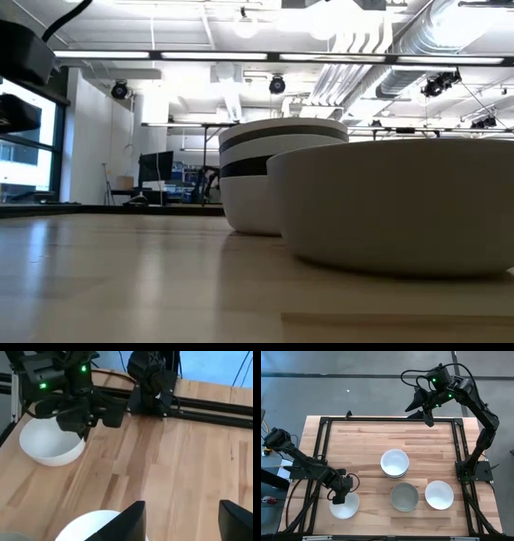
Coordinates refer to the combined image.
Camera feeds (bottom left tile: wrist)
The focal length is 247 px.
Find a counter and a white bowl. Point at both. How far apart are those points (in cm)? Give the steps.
Counter: pixel (203, 476), depth ~ 60.9 cm
White bowl: pixel (52, 444), depth ~ 64.9 cm
Offset in the image plane ~ 40.0 cm
Depth offset = 64.9 - 60.9 = 4.0 cm
Total distance = sqrt(offset in the image plane**2 + depth offset**2) = sqrt(40.0**2 + 4.0**2) = 40.2 cm
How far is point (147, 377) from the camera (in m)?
0.63
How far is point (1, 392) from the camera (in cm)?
76.5
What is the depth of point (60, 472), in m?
0.60
